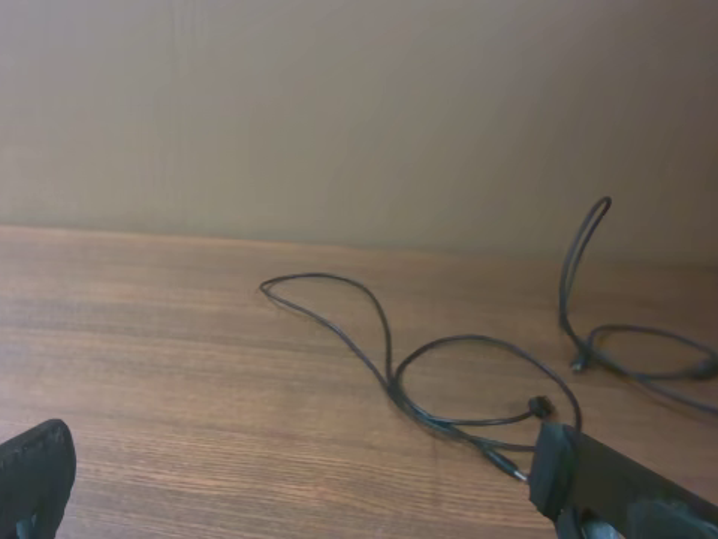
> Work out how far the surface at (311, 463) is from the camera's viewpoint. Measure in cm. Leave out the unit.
31.6
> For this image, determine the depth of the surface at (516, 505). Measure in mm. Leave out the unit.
303
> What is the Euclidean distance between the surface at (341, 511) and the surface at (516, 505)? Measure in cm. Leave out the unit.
10.7
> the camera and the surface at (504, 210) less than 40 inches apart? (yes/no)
Yes
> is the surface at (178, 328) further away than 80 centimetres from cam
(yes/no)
No
